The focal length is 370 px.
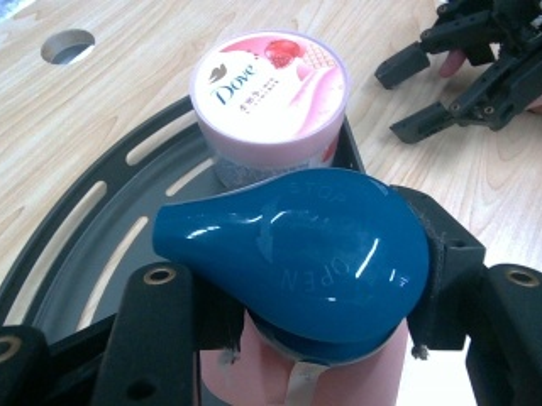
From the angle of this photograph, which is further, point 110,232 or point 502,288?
point 110,232

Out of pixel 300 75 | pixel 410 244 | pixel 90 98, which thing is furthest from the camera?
pixel 90 98

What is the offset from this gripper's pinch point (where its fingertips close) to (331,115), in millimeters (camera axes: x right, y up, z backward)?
(20, 52, -97)

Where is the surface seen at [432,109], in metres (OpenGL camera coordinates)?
(0.113, 0.066, -0.251)

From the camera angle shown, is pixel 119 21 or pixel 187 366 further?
pixel 119 21

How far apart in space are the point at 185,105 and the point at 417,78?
0.661 feet

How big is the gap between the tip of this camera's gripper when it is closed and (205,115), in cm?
12.4

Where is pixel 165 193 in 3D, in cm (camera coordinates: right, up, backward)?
(-7.6, 0.7, -26.9)

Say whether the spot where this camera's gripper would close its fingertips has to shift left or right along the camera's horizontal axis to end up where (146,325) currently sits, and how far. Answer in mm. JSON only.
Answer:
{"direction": "left", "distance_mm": 35}

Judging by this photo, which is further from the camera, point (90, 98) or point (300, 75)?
point (90, 98)

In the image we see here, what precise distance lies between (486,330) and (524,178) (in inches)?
9.79

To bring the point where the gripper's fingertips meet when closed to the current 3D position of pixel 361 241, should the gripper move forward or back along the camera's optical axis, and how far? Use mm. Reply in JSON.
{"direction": "back", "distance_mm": 40}

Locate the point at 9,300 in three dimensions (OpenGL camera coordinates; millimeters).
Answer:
(-143, -53, -206)

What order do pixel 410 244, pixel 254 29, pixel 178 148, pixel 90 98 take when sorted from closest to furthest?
pixel 410 244 → pixel 178 148 → pixel 90 98 → pixel 254 29

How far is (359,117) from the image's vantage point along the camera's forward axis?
0.982 ft

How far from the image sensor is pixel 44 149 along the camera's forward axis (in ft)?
0.97

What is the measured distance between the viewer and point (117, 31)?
1.192ft

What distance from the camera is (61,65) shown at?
1.130ft

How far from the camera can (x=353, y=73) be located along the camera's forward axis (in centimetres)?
32.4

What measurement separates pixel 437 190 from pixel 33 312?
10.97 inches

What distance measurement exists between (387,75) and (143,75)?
21.2 centimetres

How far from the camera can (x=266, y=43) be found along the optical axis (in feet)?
0.78

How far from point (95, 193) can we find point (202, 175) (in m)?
0.07

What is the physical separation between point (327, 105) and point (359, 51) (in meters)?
0.16

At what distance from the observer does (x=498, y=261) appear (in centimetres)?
23.6

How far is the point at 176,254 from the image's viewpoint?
81 mm

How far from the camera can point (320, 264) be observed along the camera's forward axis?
0.07 meters
